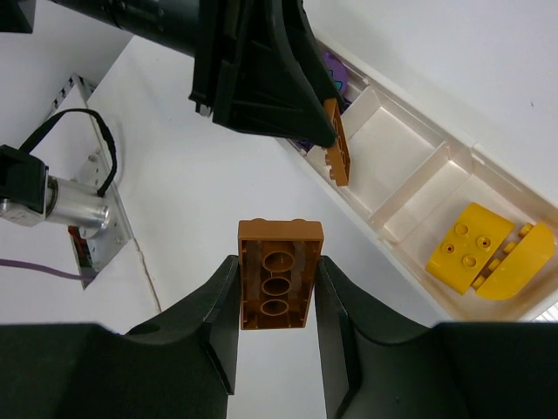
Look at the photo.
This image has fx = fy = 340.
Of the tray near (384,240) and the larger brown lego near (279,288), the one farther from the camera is the tray.
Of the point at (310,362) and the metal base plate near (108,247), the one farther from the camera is the metal base plate near (108,247).
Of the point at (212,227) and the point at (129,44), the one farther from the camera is the point at (129,44).
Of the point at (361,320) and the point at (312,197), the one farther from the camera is the point at (312,197).
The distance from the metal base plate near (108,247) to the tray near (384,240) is 423 mm.
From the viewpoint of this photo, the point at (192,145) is 466 mm away.
